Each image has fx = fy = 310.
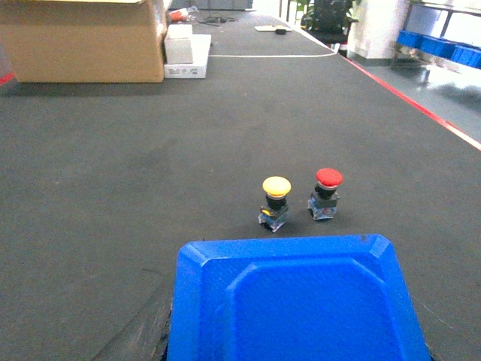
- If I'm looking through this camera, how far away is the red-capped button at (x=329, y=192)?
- About 452 mm.
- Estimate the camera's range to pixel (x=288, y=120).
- I'd estimate 810 mm.
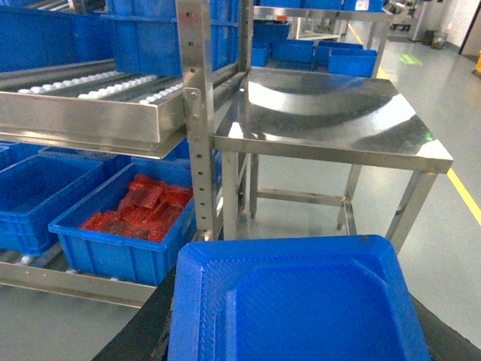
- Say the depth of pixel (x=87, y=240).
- Looks like 835 mm.
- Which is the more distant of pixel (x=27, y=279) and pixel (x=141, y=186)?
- I'd go with pixel (x=141, y=186).
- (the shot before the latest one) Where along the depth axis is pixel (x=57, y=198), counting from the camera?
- Around 519 mm.
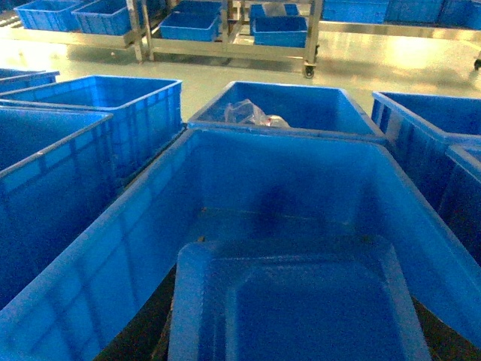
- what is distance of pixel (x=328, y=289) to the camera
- The camera is 63 mm from pixel (x=328, y=289).
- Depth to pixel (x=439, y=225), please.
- Its depth is about 288 mm.
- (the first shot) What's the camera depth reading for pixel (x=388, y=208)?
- The depth is 516 mm.
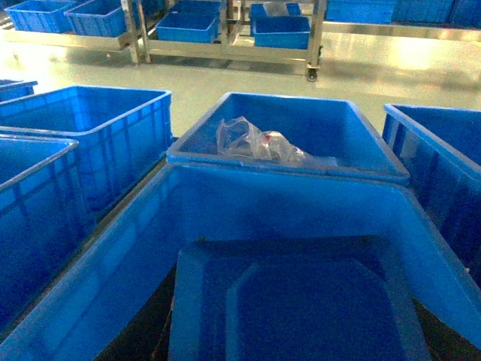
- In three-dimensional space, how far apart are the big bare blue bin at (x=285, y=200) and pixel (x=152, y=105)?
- Looks like 498 mm.
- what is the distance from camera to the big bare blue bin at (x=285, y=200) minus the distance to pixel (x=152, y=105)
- Something like -334 mm.
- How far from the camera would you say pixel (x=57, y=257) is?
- Roughly 459 mm from the viewpoint.
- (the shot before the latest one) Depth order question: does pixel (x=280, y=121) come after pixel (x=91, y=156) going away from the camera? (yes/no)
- yes
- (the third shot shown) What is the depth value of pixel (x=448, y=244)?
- 262 mm or so.
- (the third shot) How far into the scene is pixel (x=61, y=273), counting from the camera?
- Approximately 213 mm.
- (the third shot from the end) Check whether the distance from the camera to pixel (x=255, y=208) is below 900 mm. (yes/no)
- no
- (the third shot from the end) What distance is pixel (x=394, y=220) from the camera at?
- 830 mm.
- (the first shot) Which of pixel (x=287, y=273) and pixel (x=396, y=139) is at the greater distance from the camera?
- Pixel (x=396, y=139) is deeper.
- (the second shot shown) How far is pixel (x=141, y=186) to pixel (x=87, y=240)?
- About 379 mm, straight-line.
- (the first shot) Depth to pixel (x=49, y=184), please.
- Around 552 mm.
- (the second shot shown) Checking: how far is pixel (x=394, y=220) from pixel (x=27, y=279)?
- Close to 1102 mm.
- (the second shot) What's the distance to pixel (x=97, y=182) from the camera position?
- About 1208 mm.
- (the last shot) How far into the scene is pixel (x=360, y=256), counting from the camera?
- I'd say 67 mm.
